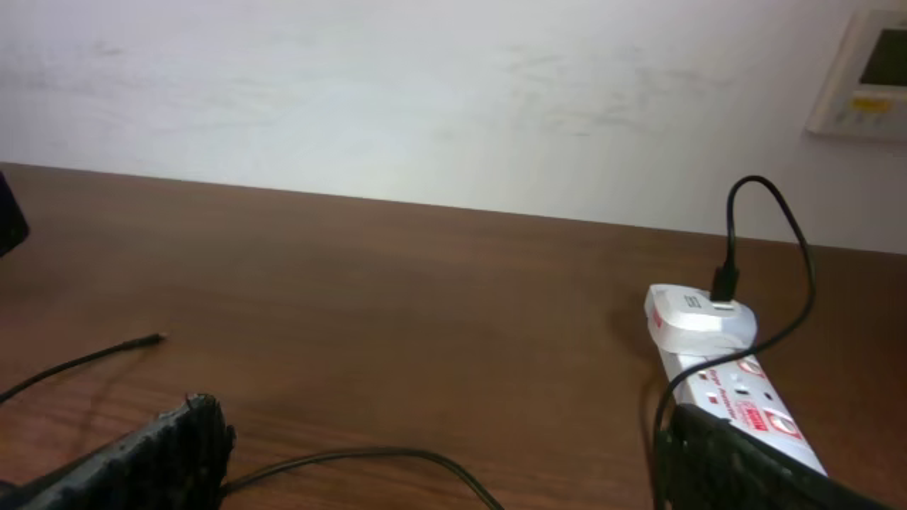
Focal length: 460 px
Prompt: my fingertips and the white adapter @ (x=700, y=330): how far apart? (in centimetres)
Response: 30 centimetres

